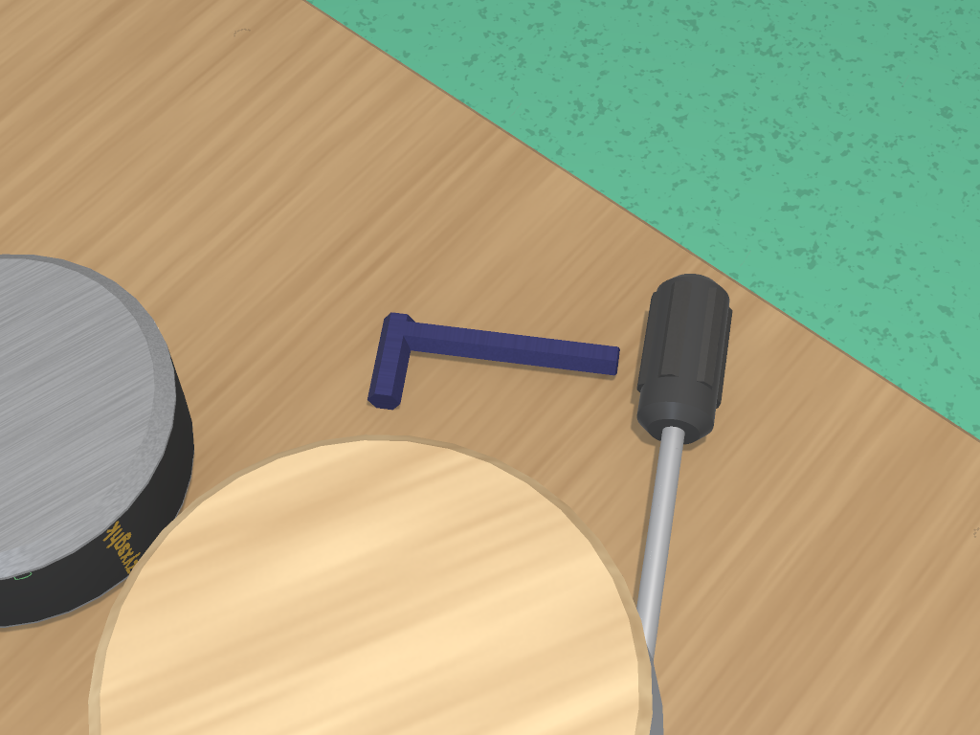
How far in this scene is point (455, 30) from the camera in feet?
4.468

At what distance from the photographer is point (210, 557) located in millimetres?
222

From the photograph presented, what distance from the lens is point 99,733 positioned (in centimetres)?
21.0

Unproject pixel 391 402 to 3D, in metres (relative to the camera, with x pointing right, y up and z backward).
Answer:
(-0.024, -0.009, -0.390)

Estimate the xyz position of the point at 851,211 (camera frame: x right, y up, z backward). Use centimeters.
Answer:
(29.1, 12.6, -126.6)

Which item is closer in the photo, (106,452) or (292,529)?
(292,529)

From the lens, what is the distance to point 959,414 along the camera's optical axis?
1.172m

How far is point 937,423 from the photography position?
1.284 ft

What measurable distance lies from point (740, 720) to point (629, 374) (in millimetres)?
92

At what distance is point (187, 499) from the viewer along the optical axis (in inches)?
14.99

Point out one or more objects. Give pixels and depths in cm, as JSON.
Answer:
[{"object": "screwdriver", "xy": [677, 406], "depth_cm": 37.3}]

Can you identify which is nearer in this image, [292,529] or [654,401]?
[292,529]

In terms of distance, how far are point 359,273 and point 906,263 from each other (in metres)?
0.904

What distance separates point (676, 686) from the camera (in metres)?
0.357

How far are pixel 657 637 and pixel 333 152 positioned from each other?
16.3 cm

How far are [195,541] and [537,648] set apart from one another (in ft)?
0.167

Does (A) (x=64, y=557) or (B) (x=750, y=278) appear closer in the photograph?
(A) (x=64, y=557)

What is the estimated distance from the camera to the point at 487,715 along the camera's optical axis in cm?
21.1
